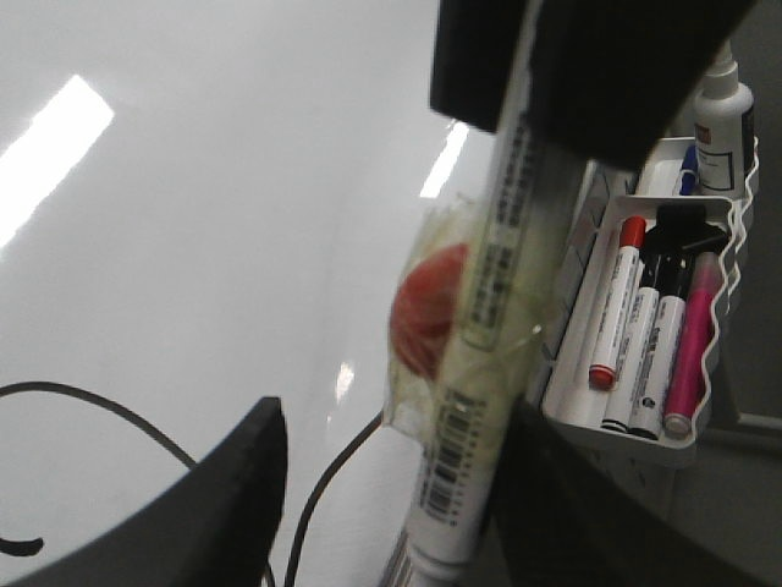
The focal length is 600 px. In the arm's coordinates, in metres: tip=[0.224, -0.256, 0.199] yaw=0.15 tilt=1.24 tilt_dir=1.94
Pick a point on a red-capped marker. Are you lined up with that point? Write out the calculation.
Red-capped marker: pixel (633, 226)
Going straight down, the gripper lands at: (402, 453)
Gap right in the picture ≈ 0.070 m
Gap up in the picture ≈ 0.291 m
Picture right, in the arm's axes = (cos(yaw), sin(yaw)) = (cos(0.15), sin(0.15)) = (0.989, 0.149)
Picture up, in the arm's axes = (-sin(yaw), cos(yaw)) = (-0.149, 0.989)
Move = gap right * picture right + gap up * picture up = 0.070 * (0.989, 0.149) + 0.291 * (-0.149, 0.989) = (0.026, 0.298) m
Goal = tip + move = (0.224, -0.256) + (0.026, 0.298) = (0.250, 0.042) m
Length of the move = sqrt(0.026^2 + 0.298^2) = 0.299 m
Lined up (within 0.02 m)? 0.299 >= 0.02, so no
